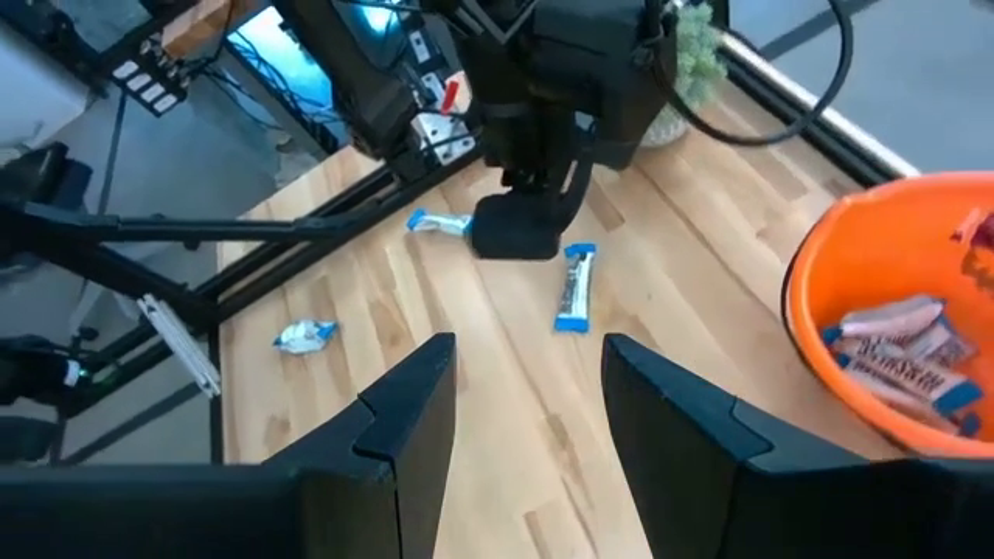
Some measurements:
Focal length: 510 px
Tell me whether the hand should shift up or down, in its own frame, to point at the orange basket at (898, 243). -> down
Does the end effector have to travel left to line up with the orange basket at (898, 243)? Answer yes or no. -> no
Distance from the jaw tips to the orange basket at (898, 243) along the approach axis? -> 230 mm
